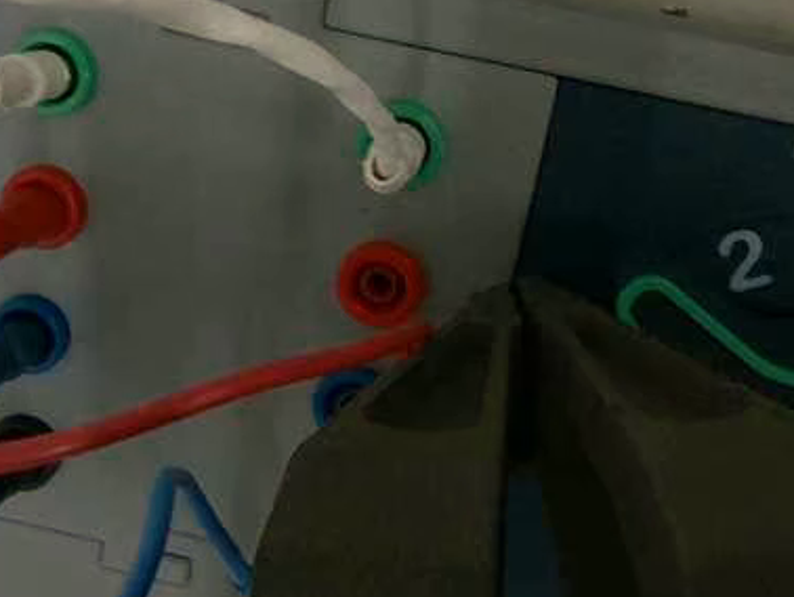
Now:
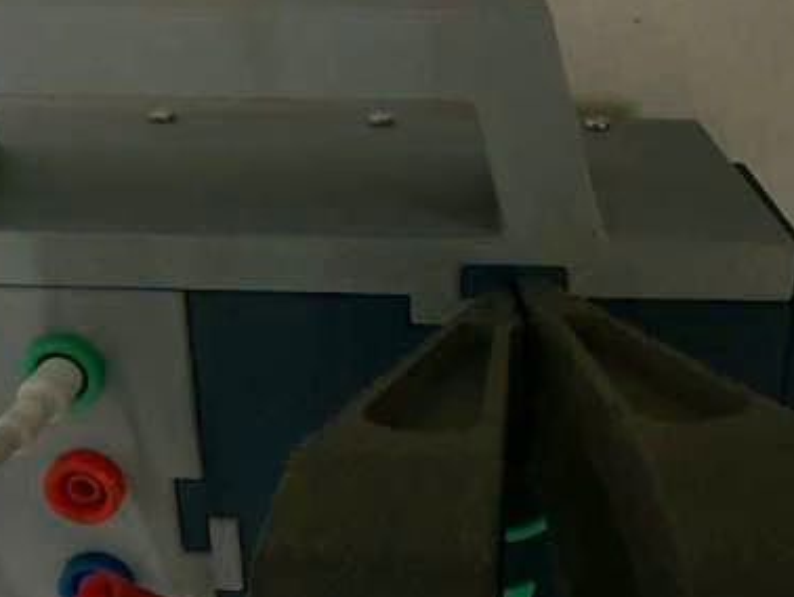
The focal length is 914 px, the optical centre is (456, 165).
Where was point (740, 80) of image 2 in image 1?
out of view
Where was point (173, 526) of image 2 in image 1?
hidden
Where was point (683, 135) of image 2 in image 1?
out of view
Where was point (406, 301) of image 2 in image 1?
[793, 133]
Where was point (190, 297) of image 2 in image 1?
[562, 84]
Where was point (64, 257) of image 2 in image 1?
[442, 14]
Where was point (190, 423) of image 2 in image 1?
[516, 230]
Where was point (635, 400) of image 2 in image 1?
on the gripper
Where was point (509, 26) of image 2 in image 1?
out of view
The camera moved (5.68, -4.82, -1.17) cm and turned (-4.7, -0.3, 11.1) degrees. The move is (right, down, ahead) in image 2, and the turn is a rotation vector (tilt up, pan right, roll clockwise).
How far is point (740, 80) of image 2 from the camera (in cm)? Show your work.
Match in image 1: out of view, so can't triangulate
Depth: about 22.3 cm
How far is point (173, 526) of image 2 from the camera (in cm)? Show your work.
Match in image 1: hidden, so can't triangulate
Depth: about 16.4 cm
